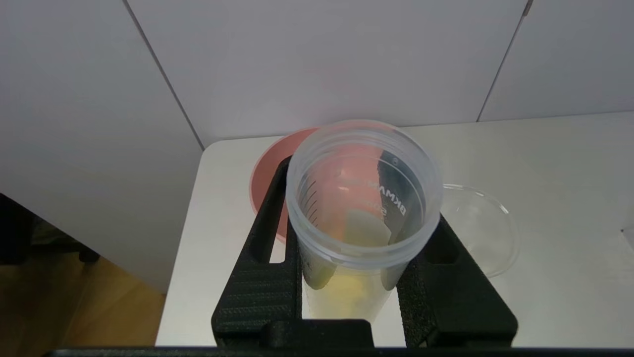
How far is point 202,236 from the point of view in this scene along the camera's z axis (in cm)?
38.6

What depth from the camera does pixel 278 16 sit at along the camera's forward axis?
324mm

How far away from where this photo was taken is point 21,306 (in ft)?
3.65

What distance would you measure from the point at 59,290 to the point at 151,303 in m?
0.37

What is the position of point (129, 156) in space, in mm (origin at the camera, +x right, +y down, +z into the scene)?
(-285, -30, 489)

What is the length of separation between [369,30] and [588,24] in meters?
0.24

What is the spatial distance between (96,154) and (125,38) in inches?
9.00

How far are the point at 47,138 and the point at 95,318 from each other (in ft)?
2.92

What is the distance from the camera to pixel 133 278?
3.757 feet

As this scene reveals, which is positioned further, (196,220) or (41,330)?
(41,330)

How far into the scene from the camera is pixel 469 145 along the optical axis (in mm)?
429

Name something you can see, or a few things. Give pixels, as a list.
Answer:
- tube (363,198)

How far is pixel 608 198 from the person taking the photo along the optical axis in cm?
36.5

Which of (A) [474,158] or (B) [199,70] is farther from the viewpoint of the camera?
(A) [474,158]

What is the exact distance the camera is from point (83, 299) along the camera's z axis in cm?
111.1

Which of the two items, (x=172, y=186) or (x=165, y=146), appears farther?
(x=172, y=186)

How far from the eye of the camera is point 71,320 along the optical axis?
106.7 centimetres

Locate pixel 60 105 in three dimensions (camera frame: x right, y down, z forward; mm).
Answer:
(-321, -89, 401)
